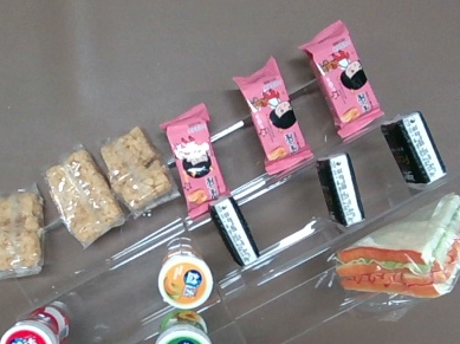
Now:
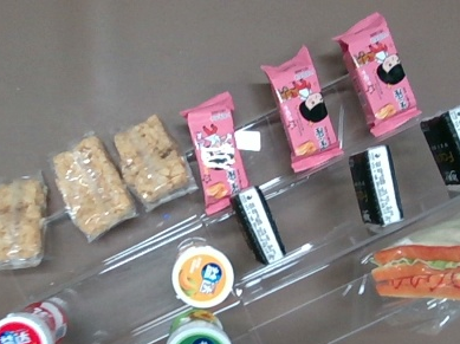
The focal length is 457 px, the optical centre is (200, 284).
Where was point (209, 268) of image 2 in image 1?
[190, 275]
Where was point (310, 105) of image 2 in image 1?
[279, 113]
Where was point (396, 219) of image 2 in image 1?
[358, 219]
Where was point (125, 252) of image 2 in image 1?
[117, 256]
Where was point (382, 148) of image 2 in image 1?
[342, 156]
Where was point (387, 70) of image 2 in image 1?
[350, 76]
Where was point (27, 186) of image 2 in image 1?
[24, 199]
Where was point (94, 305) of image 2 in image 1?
[92, 303]
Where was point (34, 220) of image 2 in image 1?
[33, 231]
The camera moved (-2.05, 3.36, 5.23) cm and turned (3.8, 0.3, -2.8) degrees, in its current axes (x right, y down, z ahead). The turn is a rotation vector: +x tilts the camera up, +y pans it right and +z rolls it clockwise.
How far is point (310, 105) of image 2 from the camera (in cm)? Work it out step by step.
Match in image 1: (279, 113)
Lens distortion: small
With the camera's turn undone = (279, 113) rotated by (-3.8, -0.3, 2.8) degrees = (282, 151)
Shift in y = 151 - 105 = 46 px
Pixels from centre = 151 - 284 = -133 px
Depth = (focal length * move down - pixels from centre * move ahead) / shift = (457 * 3.36 - (-133) * 5.23) / 46 = (1535.52 - (-695.59)) / 46 = 2231.11 / 46 = 48.5 cm
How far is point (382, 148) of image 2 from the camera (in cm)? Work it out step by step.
Match in image 1: (342, 156)
Lens distortion: small
With the camera's turn undone = (342, 156) rotated by (-3.8, -0.3, 2.8) degrees = (342, 195)
Shift in y = 195 - 148 = 47 px
Pixels from centre = 195 - 284 = -89 px
Depth = (focal length * move down - pixels from centre * move ahead) / shift = (457 * 3.36 - (-89) * 5.23) / 47 = (1535.52 - (-465.47)) / 47 = 2000.99 / 47 = 42.6 cm
